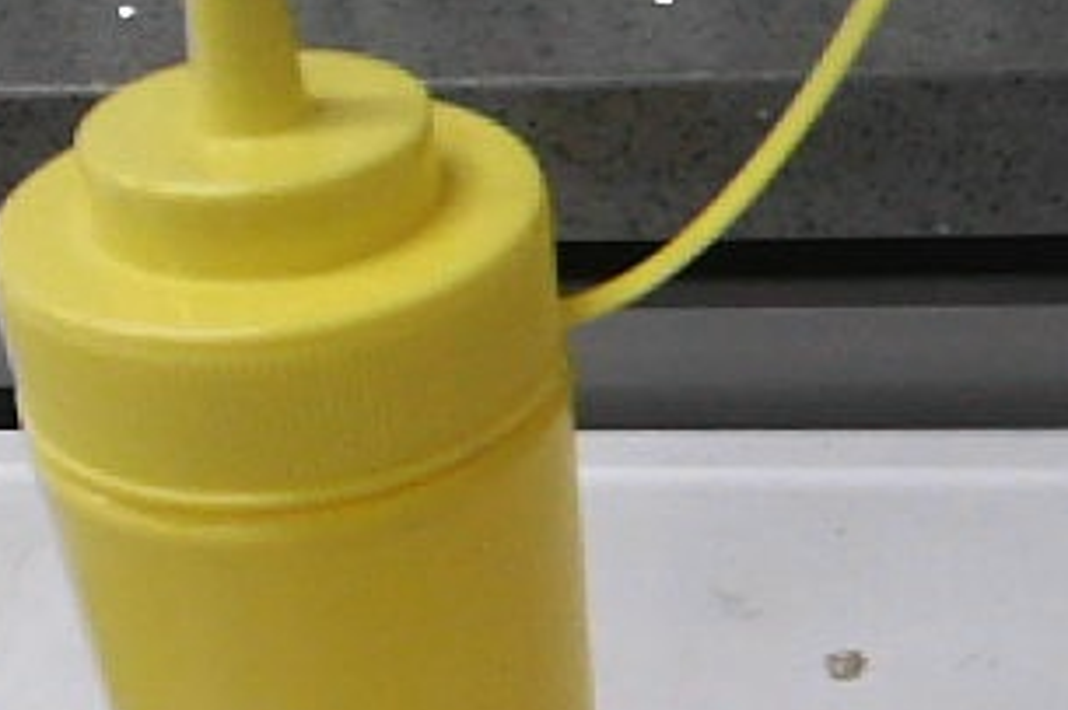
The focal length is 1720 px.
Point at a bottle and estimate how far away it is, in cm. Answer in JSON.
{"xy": [281, 320], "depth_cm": 16.4}
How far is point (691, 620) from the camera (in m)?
0.383
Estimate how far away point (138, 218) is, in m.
0.170
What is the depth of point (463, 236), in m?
0.174
